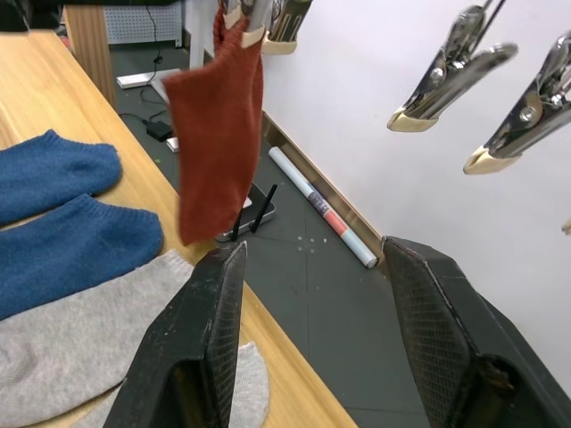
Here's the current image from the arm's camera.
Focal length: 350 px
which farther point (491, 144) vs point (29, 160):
point (29, 160)
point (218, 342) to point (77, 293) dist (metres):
0.252
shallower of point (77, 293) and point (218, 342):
point (218, 342)
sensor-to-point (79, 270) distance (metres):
0.279
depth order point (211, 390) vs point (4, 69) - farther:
point (4, 69)
